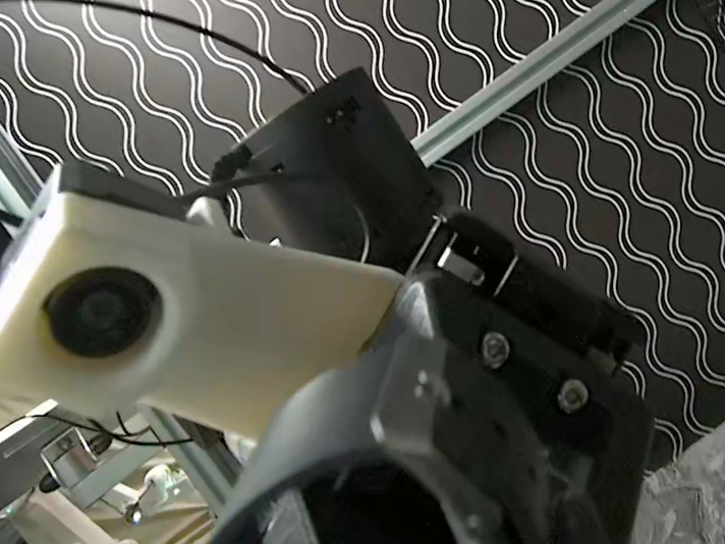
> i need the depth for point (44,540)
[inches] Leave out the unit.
54.2
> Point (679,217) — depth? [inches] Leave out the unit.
27.0
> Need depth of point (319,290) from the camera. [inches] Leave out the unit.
6.8
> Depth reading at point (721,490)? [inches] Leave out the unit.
23.2
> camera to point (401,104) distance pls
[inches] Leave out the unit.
27.7
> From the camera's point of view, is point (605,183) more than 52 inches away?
no
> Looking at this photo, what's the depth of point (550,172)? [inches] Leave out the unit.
27.6
